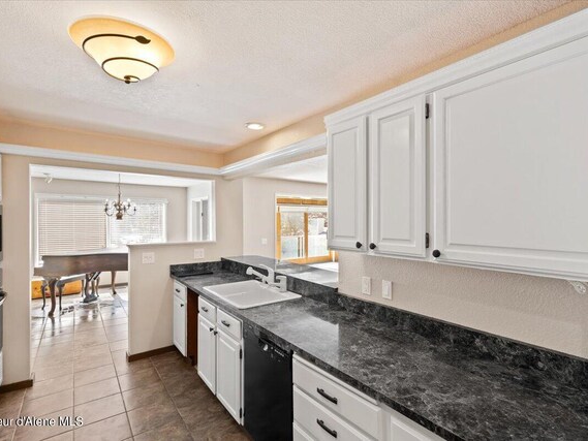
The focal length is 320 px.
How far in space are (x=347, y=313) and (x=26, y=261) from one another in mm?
2814

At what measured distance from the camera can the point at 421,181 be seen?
1410 mm

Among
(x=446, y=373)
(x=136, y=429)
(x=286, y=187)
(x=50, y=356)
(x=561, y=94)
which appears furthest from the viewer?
(x=286, y=187)

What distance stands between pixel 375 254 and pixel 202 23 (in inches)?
53.7

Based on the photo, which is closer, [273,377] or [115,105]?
[273,377]

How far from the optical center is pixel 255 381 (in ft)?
6.54

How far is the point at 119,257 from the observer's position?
5.38m

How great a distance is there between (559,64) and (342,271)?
1635 millimetres

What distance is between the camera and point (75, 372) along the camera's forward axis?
326 cm

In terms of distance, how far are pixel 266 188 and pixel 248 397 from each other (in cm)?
423

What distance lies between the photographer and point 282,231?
6.27m

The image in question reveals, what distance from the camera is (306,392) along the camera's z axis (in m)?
1.56

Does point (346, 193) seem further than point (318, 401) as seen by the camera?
Yes

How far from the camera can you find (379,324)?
1921mm

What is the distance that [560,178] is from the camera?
3.27ft

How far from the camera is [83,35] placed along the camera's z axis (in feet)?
4.84

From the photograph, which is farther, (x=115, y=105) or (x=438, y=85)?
(x=115, y=105)

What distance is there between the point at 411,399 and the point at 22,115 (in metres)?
3.37

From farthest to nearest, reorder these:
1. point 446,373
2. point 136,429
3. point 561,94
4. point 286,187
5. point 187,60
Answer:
point 286,187
point 136,429
point 187,60
point 446,373
point 561,94

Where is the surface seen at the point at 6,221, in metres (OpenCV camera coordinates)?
(-2.42, 0.01, 2.80)

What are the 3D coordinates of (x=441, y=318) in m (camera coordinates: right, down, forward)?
(0.80, 0.53, 1.69)

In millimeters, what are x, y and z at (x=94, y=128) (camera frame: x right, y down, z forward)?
(-1826, -845, 3005)

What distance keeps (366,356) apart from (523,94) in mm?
1249
